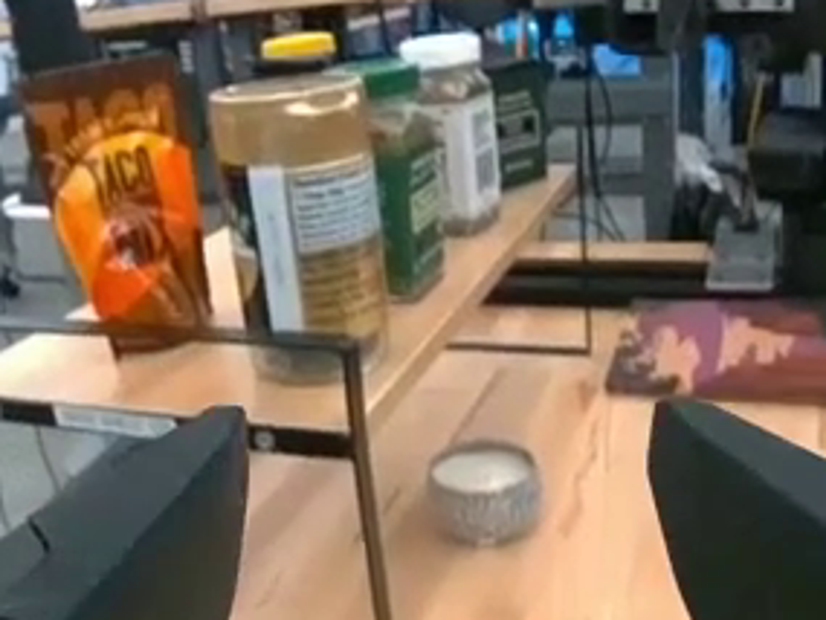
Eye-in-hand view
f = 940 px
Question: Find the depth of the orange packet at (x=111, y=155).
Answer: Looking through the camera, the orange packet at (x=111, y=155) is about 0.402 m away.

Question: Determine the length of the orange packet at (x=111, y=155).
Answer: The longest visible dimension of the orange packet at (x=111, y=155) is 0.111 m.

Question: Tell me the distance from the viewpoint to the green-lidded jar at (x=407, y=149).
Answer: The green-lidded jar at (x=407, y=149) appears at a camera distance of 0.414 m.

